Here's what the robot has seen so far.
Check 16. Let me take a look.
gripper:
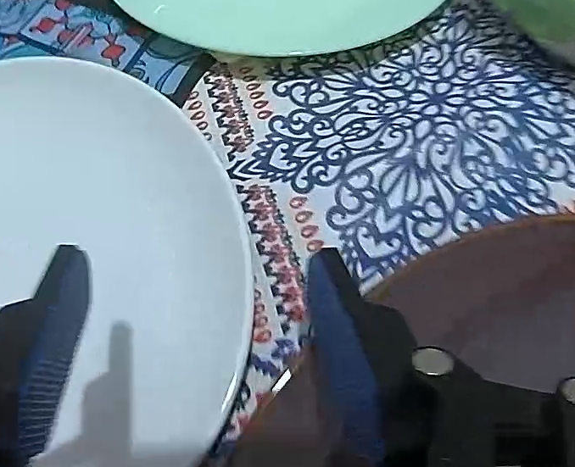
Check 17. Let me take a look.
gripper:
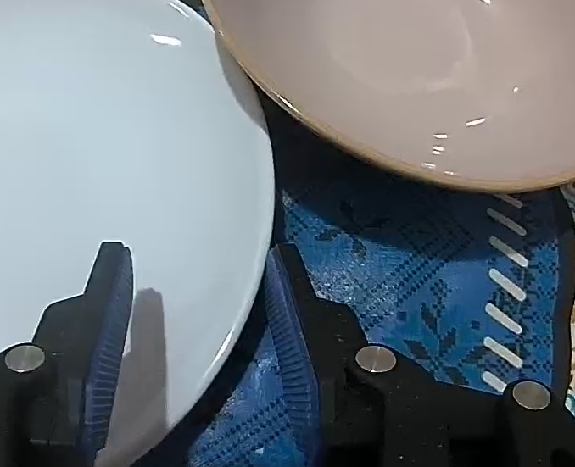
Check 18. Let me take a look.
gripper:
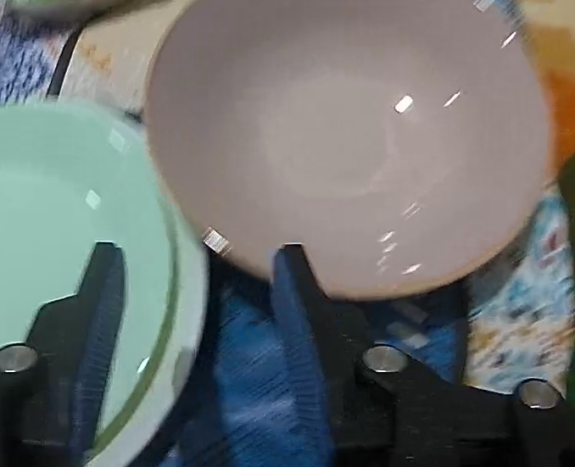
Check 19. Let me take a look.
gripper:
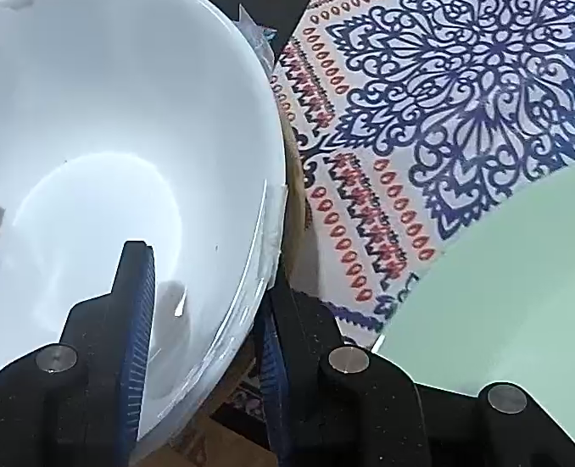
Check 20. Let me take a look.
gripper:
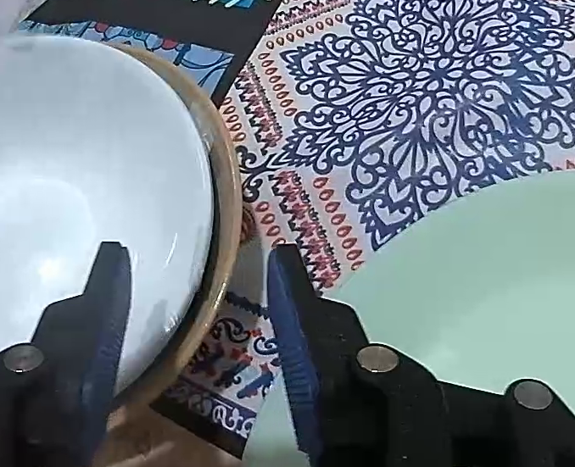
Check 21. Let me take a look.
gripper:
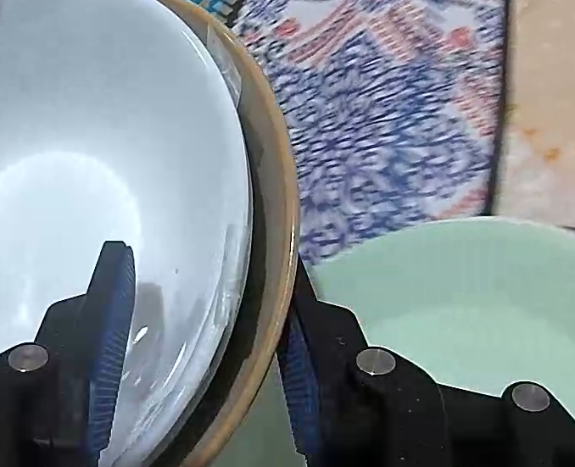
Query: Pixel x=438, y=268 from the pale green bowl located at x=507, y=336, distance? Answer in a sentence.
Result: The distance from pixel x=438, y=268 to the pale green bowl located at x=507, y=336 is 35 mm.
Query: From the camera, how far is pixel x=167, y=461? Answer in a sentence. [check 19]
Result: The distance between the lens and pixel x=167, y=461 is 149 mm.
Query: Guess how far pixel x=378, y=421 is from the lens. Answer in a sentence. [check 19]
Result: Looking through the camera, pixel x=378, y=421 is about 72 mm away.
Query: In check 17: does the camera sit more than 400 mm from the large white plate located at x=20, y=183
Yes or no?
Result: No
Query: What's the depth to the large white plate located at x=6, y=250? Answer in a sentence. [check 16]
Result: The large white plate located at x=6, y=250 is at a depth of 158 mm.
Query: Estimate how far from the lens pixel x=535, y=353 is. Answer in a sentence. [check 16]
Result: The depth of pixel x=535, y=353 is 124 mm.
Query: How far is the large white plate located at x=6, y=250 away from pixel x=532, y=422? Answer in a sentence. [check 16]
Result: The straight-line distance between the large white plate located at x=6, y=250 and pixel x=532, y=422 is 158 mm.
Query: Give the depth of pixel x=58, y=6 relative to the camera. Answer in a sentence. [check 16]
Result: Pixel x=58, y=6 lies at roughly 204 mm from the camera.
